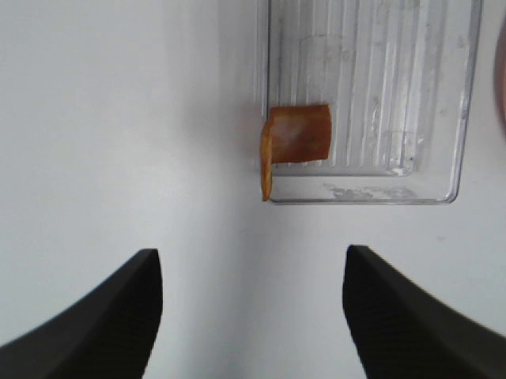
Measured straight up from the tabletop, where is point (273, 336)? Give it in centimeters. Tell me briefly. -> Its height is 0.0 cm.
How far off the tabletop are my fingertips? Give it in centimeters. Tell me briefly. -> I'd estimate 18.0 cm.
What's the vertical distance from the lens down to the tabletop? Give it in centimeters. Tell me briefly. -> The camera is at 29.0 cm.
